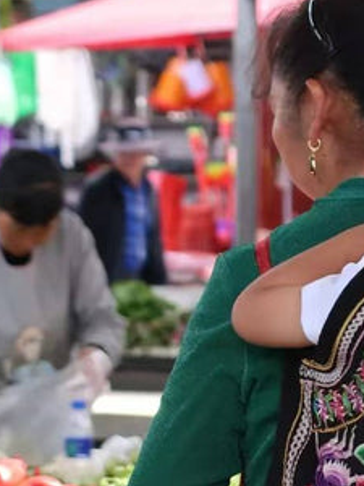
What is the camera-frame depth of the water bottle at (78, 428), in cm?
650.8
